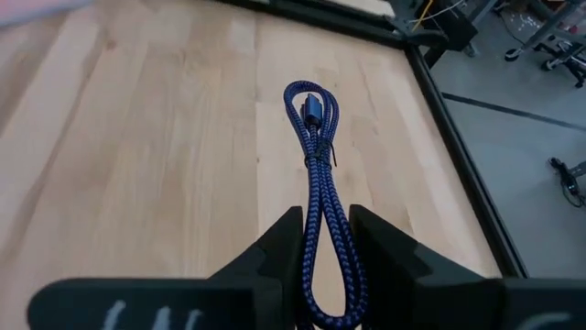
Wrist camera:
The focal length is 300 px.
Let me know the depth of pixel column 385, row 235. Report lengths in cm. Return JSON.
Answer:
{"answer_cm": 7.9}
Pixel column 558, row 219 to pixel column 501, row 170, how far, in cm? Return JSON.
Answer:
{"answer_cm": 42.2}
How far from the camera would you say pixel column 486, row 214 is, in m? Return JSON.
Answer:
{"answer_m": 0.387}
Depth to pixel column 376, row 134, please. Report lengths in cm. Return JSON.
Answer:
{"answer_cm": 42.5}
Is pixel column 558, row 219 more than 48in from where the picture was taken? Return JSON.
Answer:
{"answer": true}
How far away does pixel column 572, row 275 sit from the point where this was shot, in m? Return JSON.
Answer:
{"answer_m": 1.558}
